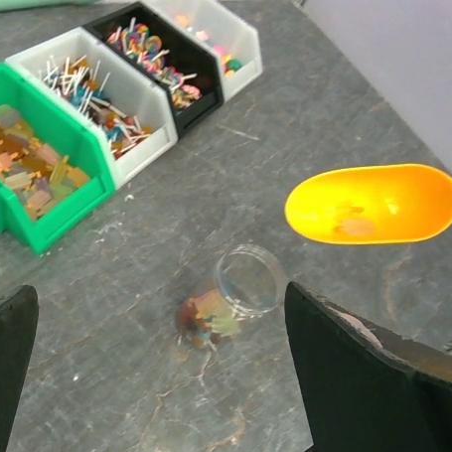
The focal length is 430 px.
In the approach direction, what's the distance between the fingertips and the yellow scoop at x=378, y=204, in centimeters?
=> around 15.2 cm
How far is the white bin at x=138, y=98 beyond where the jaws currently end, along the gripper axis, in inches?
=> around 15.5 in
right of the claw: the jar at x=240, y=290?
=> yes
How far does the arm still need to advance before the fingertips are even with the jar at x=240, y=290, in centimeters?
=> around 12.9 cm
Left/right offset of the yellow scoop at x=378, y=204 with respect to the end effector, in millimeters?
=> 171 mm right
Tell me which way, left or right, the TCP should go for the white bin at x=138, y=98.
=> left
